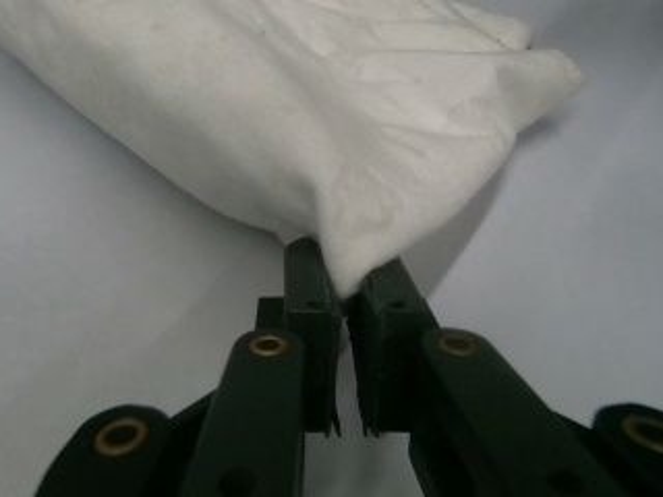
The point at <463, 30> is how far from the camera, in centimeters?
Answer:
Around 14.8 cm.
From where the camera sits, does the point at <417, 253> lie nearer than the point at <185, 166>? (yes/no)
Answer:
no
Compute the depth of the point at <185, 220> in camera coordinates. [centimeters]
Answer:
12.7 cm or so.
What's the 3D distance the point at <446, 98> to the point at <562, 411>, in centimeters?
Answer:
Just about 8.1 cm.
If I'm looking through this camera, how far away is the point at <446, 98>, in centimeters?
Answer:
Around 11.7 cm.
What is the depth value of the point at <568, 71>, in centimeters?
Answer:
Looks like 13.5 cm.
